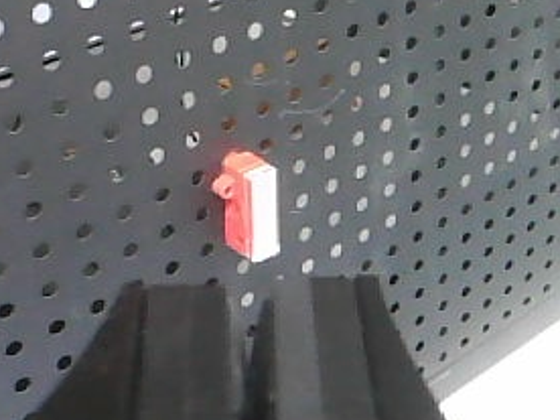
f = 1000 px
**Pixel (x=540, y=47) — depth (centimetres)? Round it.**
45 centimetres.

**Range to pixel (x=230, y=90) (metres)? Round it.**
0.35 metres, roughly.

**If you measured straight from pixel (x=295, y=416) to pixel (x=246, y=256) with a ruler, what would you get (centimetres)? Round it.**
Around 28 centimetres.

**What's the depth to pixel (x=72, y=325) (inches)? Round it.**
About 14 inches from the camera.

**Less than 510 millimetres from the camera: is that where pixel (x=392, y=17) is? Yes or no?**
Yes

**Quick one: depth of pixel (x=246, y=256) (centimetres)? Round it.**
The camera is 37 centimetres from pixel (x=246, y=256).

